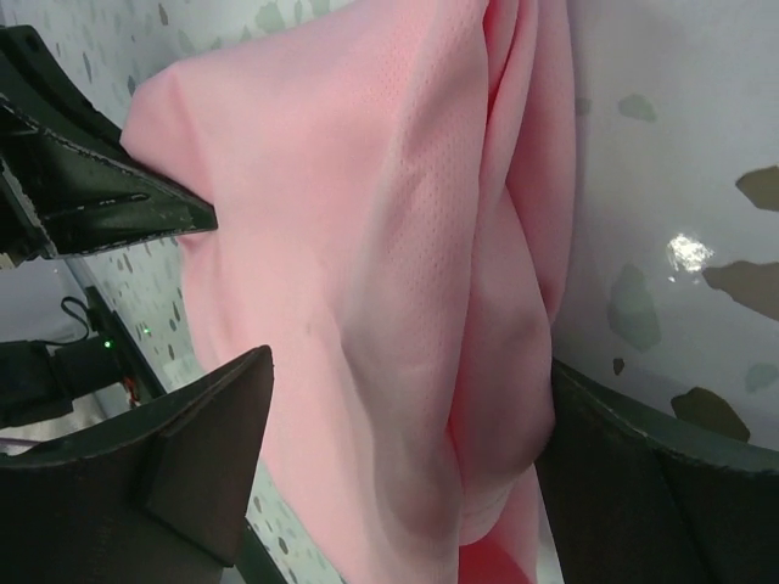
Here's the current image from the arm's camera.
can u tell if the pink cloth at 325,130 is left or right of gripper Pretty sure it's left.
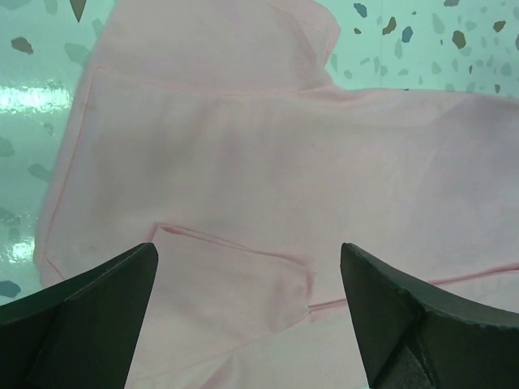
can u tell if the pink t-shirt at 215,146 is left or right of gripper Pretty sure it's left.
